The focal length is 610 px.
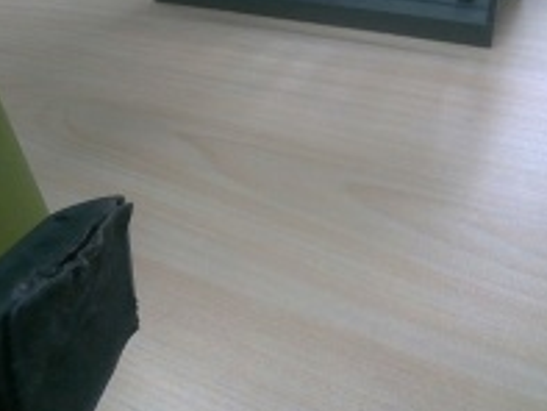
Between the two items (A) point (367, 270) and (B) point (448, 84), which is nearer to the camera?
(A) point (367, 270)

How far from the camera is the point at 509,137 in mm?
247

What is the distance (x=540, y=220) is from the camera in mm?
206

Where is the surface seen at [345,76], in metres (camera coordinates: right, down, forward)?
(0.037, -0.065, 0.302)

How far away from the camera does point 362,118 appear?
270 mm

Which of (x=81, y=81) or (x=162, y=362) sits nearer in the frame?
(x=162, y=362)

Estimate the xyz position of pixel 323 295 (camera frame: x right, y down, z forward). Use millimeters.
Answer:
(16, 28, 190)

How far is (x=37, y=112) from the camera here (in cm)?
30.1

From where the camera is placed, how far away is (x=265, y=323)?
0.602 feet

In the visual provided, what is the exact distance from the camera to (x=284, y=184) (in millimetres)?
236

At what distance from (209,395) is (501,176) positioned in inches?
5.38

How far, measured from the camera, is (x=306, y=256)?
0.670 ft

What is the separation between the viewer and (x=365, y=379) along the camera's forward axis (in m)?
0.165

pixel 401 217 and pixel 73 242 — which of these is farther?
pixel 401 217

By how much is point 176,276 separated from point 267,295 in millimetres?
33

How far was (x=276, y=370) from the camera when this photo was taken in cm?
17.0

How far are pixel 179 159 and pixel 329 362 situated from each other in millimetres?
121

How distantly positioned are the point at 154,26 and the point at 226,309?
0.799 feet

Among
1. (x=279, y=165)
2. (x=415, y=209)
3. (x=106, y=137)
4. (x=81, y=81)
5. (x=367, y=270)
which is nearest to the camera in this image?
(x=367, y=270)

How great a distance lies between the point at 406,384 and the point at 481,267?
52 millimetres

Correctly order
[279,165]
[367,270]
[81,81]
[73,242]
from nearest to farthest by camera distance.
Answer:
1. [73,242]
2. [367,270]
3. [279,165]
4. [81,81]

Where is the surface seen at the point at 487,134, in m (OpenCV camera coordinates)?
(0.091, -0.030, 0.251)

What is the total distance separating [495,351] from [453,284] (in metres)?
0.027
